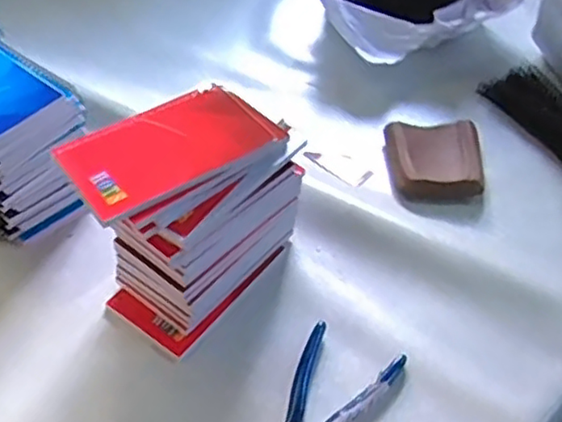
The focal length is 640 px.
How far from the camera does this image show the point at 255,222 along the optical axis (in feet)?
1.664

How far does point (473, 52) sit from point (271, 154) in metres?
0.405

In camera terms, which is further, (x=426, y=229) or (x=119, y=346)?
(x=426, y=229)

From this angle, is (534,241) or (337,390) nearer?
(337,390)

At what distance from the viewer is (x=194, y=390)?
1.534 feet

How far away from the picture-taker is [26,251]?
0.555 m

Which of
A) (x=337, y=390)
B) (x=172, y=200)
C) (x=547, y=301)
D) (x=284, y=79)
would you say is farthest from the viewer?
(x=284, y=79)

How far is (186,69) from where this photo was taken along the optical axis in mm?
728

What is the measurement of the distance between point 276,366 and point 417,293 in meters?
0.127

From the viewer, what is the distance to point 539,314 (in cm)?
50.1

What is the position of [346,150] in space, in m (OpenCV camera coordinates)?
(0.065, -0.060, 0.639)

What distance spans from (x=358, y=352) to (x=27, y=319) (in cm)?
26.1

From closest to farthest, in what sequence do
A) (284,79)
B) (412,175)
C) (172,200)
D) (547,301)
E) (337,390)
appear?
(172,200) → (337,390) → (547,301) → (412,175) → (284,79)

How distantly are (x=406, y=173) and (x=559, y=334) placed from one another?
0.189 m

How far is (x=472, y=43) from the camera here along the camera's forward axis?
2.491ft

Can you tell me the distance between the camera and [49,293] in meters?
0.528

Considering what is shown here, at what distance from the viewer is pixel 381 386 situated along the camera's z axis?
1.497 ft

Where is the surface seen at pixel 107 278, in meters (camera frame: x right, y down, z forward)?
(-0.141, 0.055, 0.527)

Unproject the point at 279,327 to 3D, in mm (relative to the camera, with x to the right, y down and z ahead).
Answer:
(-1, 91, 506)

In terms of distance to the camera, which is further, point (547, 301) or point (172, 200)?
point (547, 301)

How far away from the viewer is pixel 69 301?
0.518m

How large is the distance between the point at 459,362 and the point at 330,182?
0.206 metres

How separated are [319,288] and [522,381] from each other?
0.168 m
